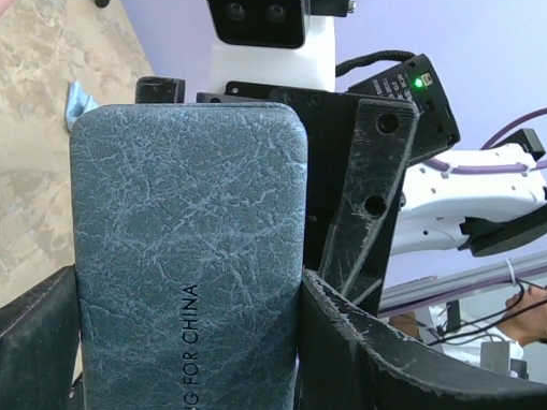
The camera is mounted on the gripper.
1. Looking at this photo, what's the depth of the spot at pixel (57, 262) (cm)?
The camera is 38.9 cm from the spot at pixel (57, 262).
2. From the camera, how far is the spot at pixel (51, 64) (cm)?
Depth: 47.5 cm.
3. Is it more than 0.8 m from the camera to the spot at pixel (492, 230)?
No.
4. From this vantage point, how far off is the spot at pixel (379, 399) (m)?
About 0.074 m from the camera.
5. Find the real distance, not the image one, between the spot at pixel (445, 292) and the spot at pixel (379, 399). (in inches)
Looks like 32.0 in.
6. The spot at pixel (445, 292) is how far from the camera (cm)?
Looks like 83.0 cm.
